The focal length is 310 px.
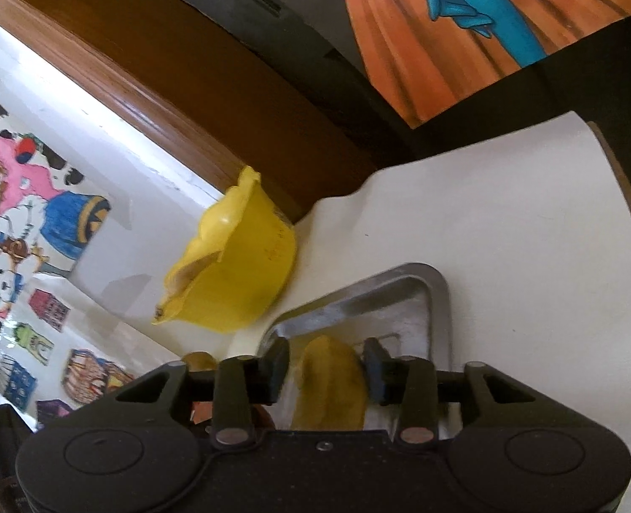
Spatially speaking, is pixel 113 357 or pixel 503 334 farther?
pixel 113 357

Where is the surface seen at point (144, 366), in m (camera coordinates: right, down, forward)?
(-0.238, 0.150, 0.372)

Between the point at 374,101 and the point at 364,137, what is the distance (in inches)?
3.11

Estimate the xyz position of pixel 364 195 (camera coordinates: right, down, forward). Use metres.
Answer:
(0.054, -0.067, 0.340)

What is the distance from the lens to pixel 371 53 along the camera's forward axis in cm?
44.2

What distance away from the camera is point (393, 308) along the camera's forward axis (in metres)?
0.220

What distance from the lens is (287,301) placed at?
345 millimetres

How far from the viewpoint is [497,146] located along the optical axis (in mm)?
234

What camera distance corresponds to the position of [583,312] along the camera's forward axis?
0.116 m

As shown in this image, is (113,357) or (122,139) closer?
(113,357)

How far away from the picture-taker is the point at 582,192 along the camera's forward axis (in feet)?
0.480

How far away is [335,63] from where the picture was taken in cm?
46.7

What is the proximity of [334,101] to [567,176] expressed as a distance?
45.1 cm

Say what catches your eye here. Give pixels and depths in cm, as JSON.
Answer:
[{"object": "tray", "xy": [440, 299], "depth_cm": 17.7}]

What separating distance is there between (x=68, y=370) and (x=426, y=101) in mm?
700

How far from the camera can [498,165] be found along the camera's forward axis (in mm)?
220

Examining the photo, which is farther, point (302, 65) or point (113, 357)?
point (302, 65)

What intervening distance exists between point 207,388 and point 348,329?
6.75 inches
